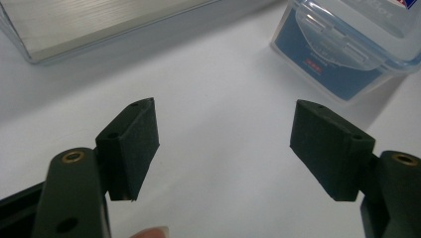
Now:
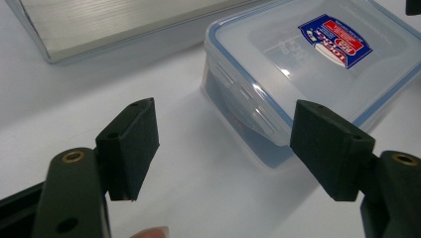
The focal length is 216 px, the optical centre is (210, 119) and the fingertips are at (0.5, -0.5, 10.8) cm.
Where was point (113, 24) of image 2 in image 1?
[97, 20]
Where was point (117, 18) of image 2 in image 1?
[101, 14]
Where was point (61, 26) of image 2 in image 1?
[41, 24]
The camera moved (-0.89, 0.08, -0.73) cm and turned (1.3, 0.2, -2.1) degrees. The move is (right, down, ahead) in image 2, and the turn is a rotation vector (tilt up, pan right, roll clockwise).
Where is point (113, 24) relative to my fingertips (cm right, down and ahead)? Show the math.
In image 1: (97, 20)
Lens distortion: small
Corrected for the turn = (97, 20) rotated by (-1.3, -0.2, 2.1) degrees = (101, 22)
Shift in x = 101 - 113 = -12 px
Pixels from centre = 101 - 210 = -109 px
Depth = (focal length · move right - pixels from centre · move ahead) / shift = (216 · (-0.89) - (-109) · (-0.73)) / (-12) = (-192.24 - 79.57) / (-12) = -271.81 / (-12) = 22.7 cm
Right of the camera ≈ -10.3 cm
Down from the camera ≈ -10.1 cm
Offset = (right, down, depth) - fingertips = (-10.3, -10.1, 22.7) - (0.5, -0.5, 10.8) = (-10.8, -9.6, 11.9) cm
If I closed now, would that point be between the fingertips? no
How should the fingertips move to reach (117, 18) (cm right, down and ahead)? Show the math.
In image 1: (101, 14)
Lens distortion: small
Corrected for the turn = (101, 14) rotated by (-1.3, -0.2, 2.1) degrees = (105, 16)
Shift in x = 105 - 117 = -12 px
Pixels from centre = 105 - 210 = -105 px
Depth = (focal length · move right - pixels from centre · move ahead) / shift = (216 · (-0.89) - (-105) · (-0.73)) / (-12) = (-192.24 - 76.65) / (-12) = -268.89 / (-12) = 22.4 cm
Right of the camera = (x - centre x) · depth / focal length = (117 - 210) · 22.4 / 216 = -9.6 cm
Down from the camera = (y - centre y) · depth / focal length = (18 - 119) · 22.4 / 216 = -10.5 cm
Offset = (right, down, depth) - fingertips = (-9.6, -10.5, 22.4) - (0.5, -0.5, 10.8) = (-10.1, -10.0, 11.6) cm
If I closed now, would that point be between the fingertips? no
